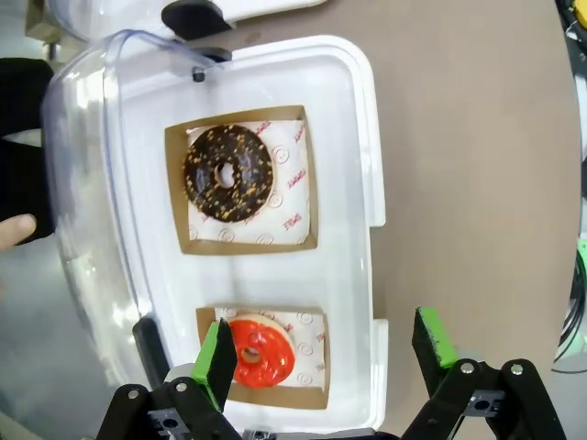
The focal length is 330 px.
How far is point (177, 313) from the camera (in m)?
0.38
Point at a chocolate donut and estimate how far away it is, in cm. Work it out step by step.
Pixel: (227, 175)
Opposite edges: (228, 126), (228, 222)
Size in pixels = 222 − 126 = 96 px
Physical size ≈ 9.2 cm
Distance from the camera = focal length × physical size ÷ size in pixels = 330 × 9.2 ÷ 96 = 31.6 cm
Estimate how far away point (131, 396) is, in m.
0.09
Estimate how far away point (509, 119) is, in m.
0.28
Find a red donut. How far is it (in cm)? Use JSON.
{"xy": [261, 350], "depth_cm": 33.9}
